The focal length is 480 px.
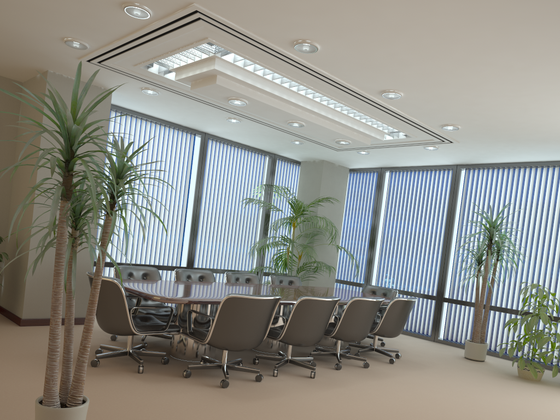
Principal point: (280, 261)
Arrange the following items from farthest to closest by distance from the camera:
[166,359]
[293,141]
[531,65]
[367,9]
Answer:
[293,141] > [166,359] > [531,65] > [367,9]

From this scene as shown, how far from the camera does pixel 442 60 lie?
4093mm

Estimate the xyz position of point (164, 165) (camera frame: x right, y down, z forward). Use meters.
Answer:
(-1.85, -1.52, 7.71)

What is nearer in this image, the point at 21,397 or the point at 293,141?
the point at 21,397

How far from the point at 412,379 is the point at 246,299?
2.37 meters

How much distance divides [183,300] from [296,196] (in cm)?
586

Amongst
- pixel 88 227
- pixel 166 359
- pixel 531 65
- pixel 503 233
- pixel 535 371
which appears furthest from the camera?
pixel 503 233

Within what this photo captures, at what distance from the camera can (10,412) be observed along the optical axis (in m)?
3.23

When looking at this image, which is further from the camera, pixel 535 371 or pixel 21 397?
pixel 535 371

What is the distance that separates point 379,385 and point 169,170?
4846mm

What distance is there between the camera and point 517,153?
695 centimetres

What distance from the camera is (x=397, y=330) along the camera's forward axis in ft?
20.3

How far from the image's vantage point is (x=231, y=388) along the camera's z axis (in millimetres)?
4332

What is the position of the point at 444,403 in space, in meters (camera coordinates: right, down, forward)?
(1.59, 1.37, 4.66)

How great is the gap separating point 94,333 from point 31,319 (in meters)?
0.76

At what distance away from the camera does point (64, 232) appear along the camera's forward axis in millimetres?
2319

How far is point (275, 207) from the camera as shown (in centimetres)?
845

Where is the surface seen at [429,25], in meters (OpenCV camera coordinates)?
(1.08, -1.72, 3.51)

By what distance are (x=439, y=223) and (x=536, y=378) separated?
332 cm

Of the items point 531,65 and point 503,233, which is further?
point 503,233

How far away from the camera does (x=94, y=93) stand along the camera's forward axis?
19.9 feet

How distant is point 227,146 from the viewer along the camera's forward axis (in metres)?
8.50

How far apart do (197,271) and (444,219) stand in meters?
4.45
